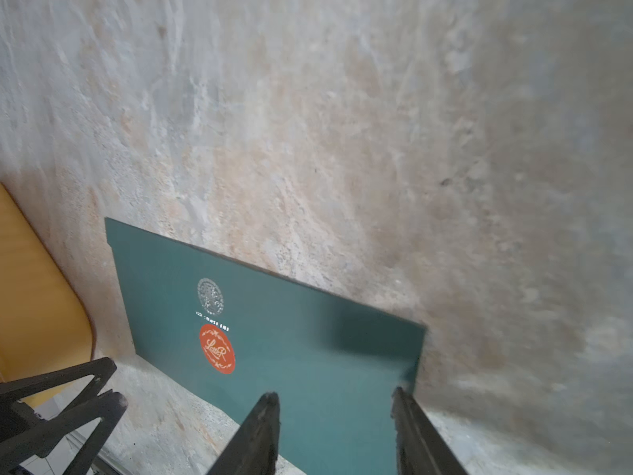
[request] If you want to line up with the orange sticker at pixel (215, 342), is it a left or a right move? Return JSON.
[reply] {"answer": "left"}
[request] What's the left-right separation from the fingertips to the dark green envelope at pixel (317, 347) in centimeters? Return JSON. Count right as positive.
[reply] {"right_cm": -0.8}
[request] Tell me how much farther the gripper must advance to line up with the dark green envelope at pixel (317, 347). I need it in centimeters. Return JSON.
[reply] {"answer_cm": 2.6}
[request] How far forward along the gripper's pointing direction does the orange sticker at pixel (215, 342) sit relative to the gripper's fingertips in centimeters? Return JSON.
[reply] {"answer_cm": 5.8}
